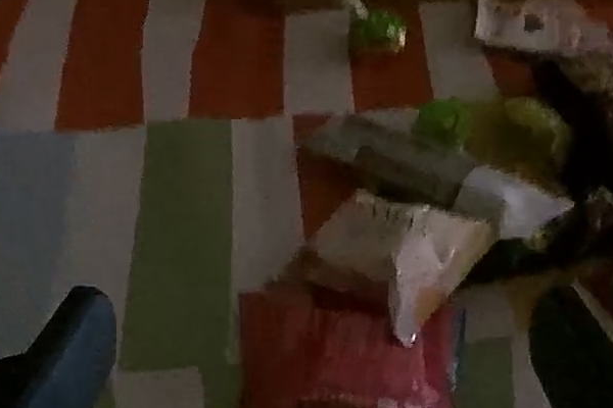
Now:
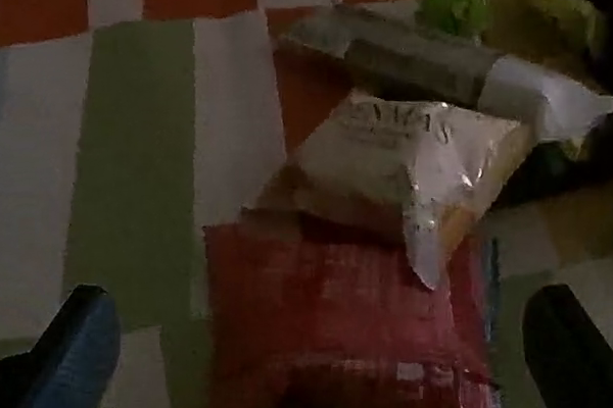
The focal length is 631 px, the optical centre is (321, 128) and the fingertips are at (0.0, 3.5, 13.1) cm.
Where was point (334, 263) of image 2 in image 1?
[334, 324]
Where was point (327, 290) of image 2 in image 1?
[328, 345]
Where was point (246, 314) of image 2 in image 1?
[268, 361]
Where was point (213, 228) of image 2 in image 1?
[245, 295]
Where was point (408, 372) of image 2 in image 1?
[385, 406]
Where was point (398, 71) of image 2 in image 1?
[394, 176]
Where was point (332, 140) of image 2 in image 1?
[339, 230]
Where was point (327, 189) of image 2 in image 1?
[334, 268]
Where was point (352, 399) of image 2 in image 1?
out of view
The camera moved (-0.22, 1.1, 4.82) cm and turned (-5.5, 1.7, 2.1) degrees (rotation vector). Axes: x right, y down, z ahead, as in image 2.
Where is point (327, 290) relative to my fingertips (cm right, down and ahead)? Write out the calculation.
Match in image 1: (328, 345)
Lens distortion: too large to triangulate
Depth by eye ≈ 13.1 cm
Right of the camera = (x - centre x) * depth / focal length = (327 - 321) * 13.1 / 631 = 0.1 cm
Down from the camera = (y - centre y) * depth / focal length = (290 - 128) * 13.1 / 631 = 3.4 cm
Offset = (right, down, depth) - fingertips = (0.1, 3.4, 13.1) - (0.0, 3.5, 13.1) = (0.1, -0.1, 0.0) cm
Between the fingers? yes
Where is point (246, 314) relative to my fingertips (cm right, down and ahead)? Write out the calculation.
Match in image 1: (268, 361)
Lens distortion: too large to triangulate
Depth by eye ≈ 13.5 cm
Right of the camera ≈ -1.7 cm
Down from the camera ≈ 4.1 cm
Offset = (right, down, depth) - fingertips = (-1.7, 4.1, 13.5) - (0.0, 3.5, 13.1) = (-1.7, 0.6, 0.4) cm
Between the fingers? yes
